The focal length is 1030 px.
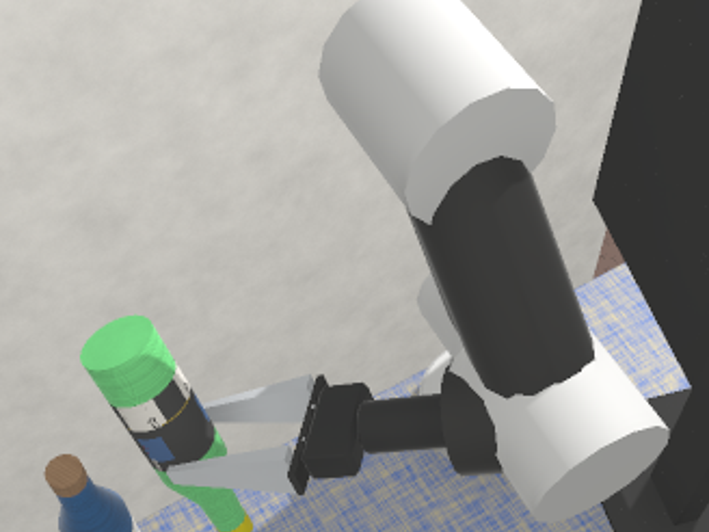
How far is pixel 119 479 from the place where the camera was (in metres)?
1.611

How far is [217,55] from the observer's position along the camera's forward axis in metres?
1.119

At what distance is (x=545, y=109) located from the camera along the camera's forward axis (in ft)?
2.080

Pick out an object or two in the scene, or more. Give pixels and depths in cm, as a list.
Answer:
- bottle [94, 515]: 82.7 cm

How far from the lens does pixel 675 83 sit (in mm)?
853

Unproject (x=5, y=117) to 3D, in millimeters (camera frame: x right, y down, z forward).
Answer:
(-347, -146, 1025)

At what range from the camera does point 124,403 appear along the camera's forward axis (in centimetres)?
75.8

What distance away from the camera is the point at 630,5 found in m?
1.459

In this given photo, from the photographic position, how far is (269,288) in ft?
4.813

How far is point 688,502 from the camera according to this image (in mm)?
936
